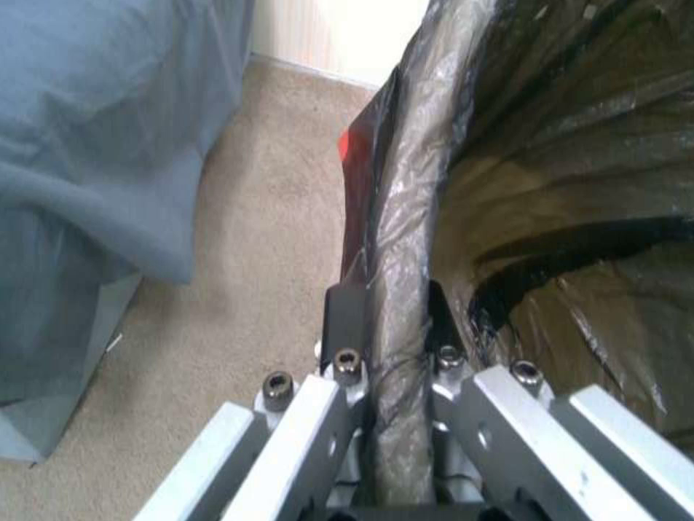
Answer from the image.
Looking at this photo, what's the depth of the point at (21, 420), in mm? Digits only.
313
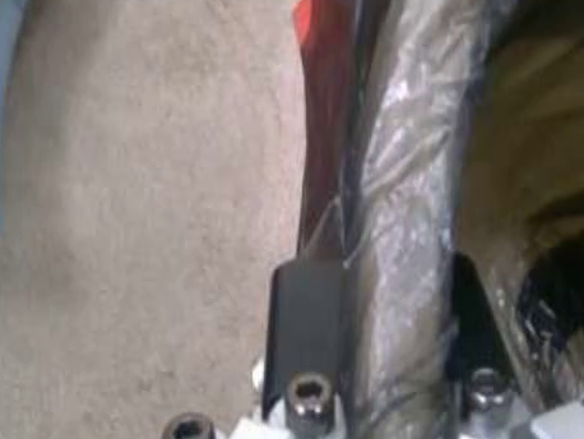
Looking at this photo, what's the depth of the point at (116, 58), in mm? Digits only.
590
